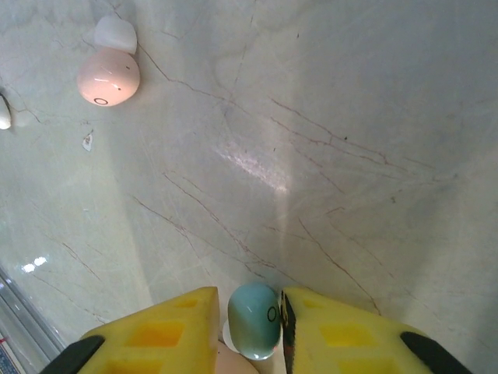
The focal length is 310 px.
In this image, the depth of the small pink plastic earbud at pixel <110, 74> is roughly 9.1 centimetres.
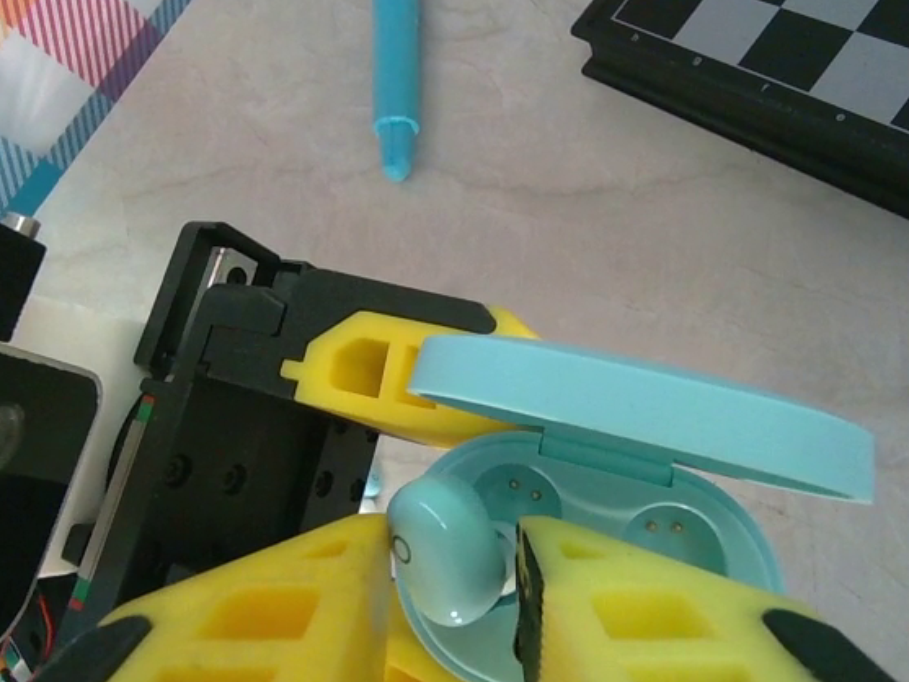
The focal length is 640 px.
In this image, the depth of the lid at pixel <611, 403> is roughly 7.2 centimetres.
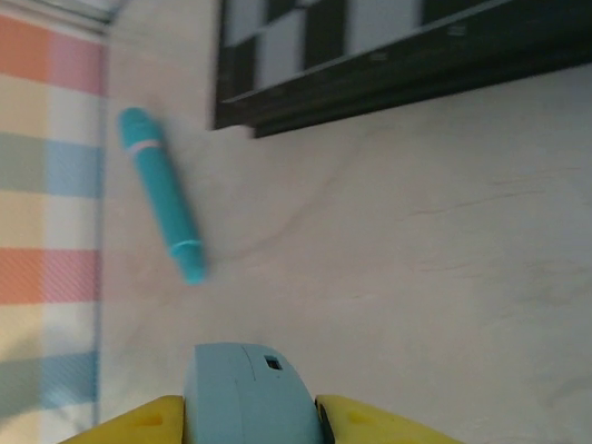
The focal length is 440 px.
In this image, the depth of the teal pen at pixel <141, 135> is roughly 48.2 centimetres.
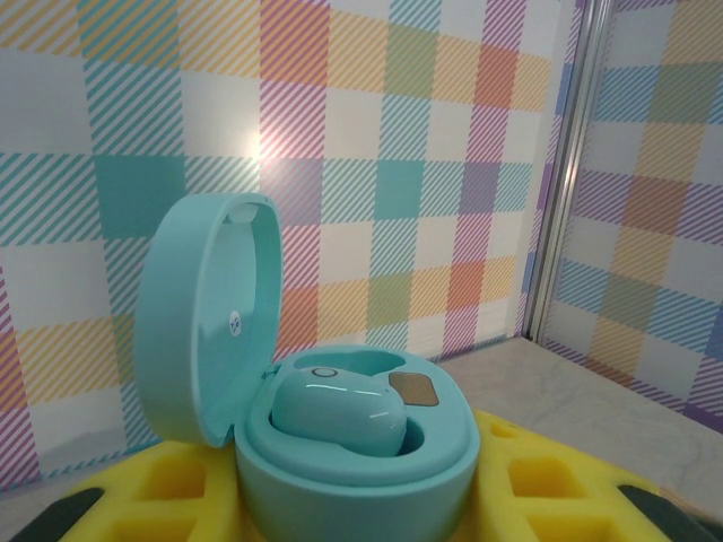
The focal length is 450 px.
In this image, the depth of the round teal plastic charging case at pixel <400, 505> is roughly 5.4 centimetres.
